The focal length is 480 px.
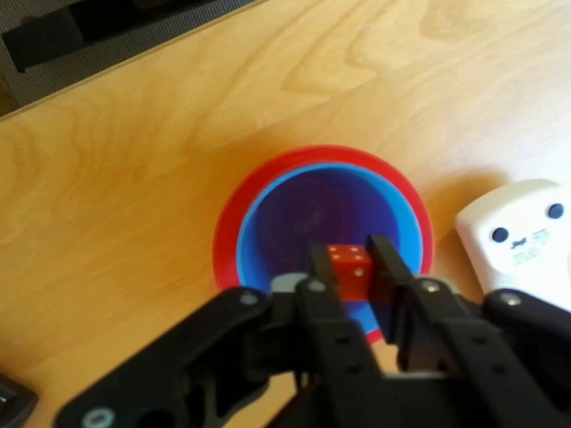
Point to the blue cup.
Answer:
[245, 248]

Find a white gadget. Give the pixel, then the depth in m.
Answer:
(520,244), 0.274 m

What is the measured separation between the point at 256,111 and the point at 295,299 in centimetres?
18.2

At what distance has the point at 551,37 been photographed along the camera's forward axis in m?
0.30

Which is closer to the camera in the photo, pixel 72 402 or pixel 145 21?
pixel 72 402

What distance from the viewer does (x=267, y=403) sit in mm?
322

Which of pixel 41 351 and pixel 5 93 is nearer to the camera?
pixel 41 351

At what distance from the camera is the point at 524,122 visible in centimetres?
30.4

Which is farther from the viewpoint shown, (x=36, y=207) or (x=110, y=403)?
(x=36, y=207)

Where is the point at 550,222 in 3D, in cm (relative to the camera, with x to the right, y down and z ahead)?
(14.6, 0.5, 27.2)

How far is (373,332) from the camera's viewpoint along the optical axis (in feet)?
0.68

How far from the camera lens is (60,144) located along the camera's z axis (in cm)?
27.7

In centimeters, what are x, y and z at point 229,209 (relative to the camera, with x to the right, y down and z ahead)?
(-2.9, -0.2, 24.2)

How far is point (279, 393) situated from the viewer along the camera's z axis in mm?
322

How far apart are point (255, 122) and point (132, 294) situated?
0.13 meters

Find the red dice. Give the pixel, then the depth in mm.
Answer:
(352, 270), 161 mm

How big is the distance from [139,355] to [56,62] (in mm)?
1061

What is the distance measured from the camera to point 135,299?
299mm

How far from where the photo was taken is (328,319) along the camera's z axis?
4.26 inches

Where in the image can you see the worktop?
[131, 176]

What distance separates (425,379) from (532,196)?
0.20 meters
